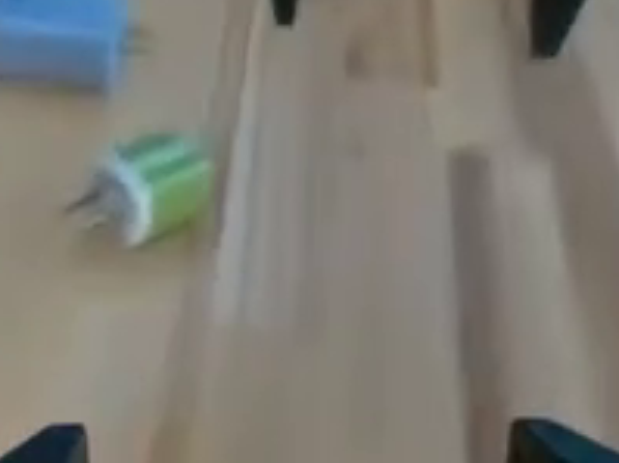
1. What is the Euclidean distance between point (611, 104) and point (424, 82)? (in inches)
around 3.4 inches
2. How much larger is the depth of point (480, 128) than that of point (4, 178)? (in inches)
around 2.8 inches
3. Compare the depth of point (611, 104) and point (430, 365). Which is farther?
point (611, 104)
